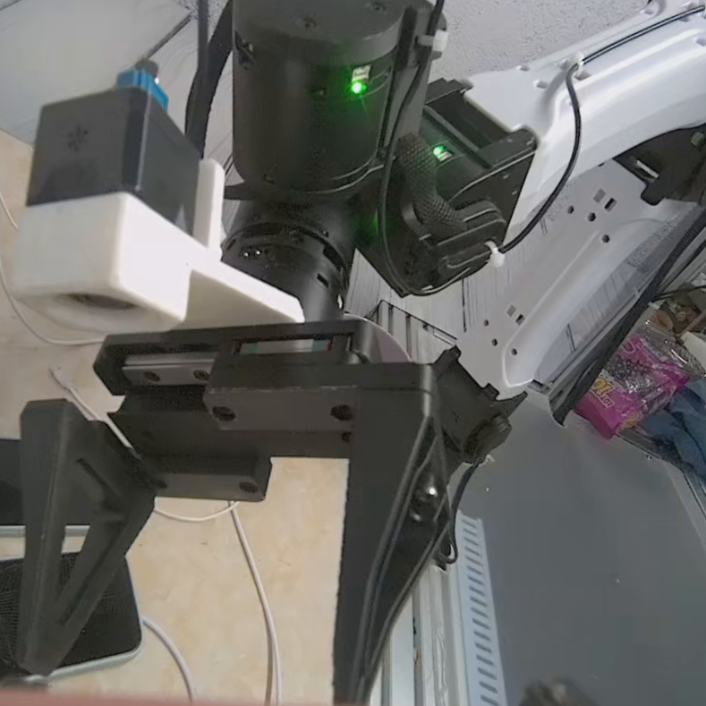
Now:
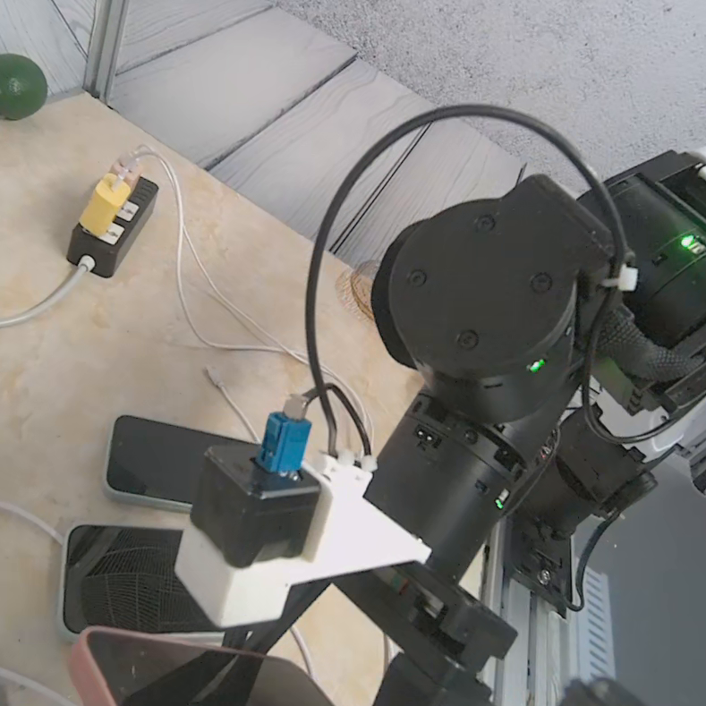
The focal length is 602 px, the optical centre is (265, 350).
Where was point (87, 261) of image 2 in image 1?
out of view
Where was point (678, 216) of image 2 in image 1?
moved
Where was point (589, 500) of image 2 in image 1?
[454, 450]
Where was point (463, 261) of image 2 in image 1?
moved
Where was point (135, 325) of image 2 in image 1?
out of view
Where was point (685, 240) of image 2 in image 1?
moved
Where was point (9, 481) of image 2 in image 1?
out of view
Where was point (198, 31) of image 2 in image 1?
out of view
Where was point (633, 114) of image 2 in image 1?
[467, 66]
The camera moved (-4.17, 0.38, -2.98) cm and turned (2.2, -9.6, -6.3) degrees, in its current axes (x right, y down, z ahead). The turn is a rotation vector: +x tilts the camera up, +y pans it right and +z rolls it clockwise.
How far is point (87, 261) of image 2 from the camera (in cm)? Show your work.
In image 1: out of view, so can't triangulate
Depth by eye ≈ 58.1 cm
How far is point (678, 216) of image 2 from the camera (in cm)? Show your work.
In image 1: it moved, so can't triangulate
Depth by eye ≈ 23.6 cm
